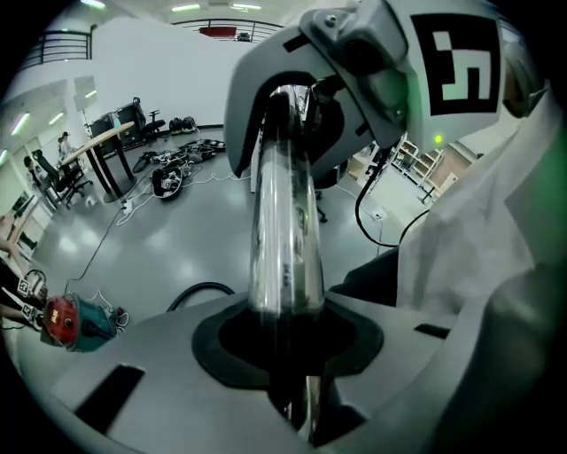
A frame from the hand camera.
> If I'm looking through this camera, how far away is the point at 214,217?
The depth is 1101 mm.
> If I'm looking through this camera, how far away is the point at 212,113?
The depth is 2621 mm.
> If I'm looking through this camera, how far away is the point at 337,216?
The depth is 1378 mm.
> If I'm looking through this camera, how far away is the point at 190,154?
The depth is 1533 mm.
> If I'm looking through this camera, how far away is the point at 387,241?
The depth is 1294 mm.
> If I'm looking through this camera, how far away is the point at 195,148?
The depth is 1702 mm.
